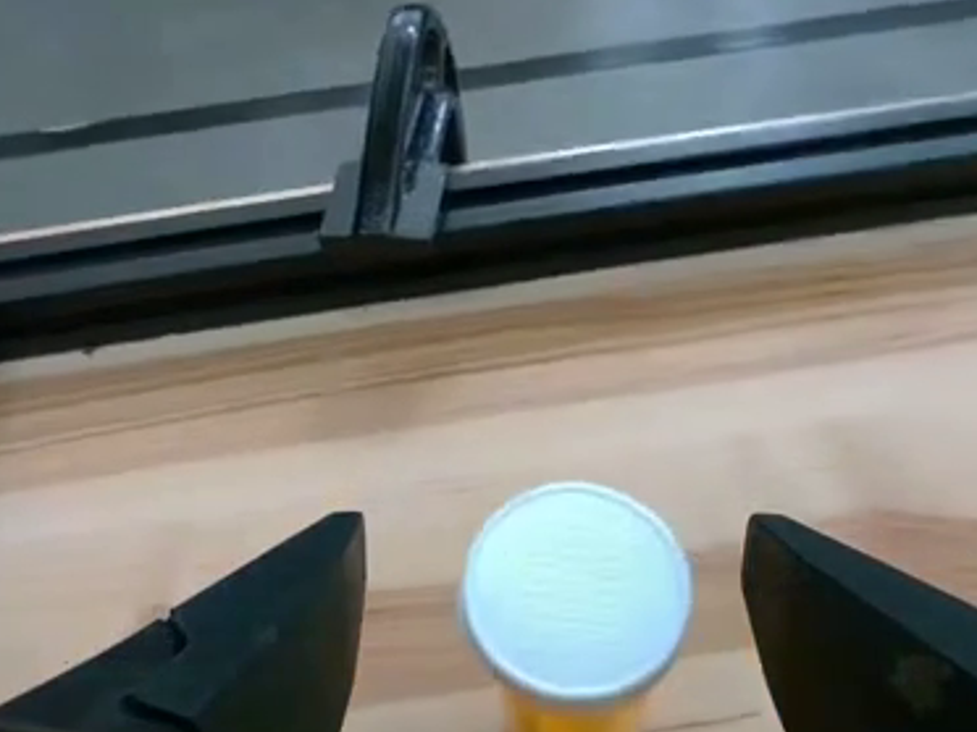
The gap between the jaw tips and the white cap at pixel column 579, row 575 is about 10mm.
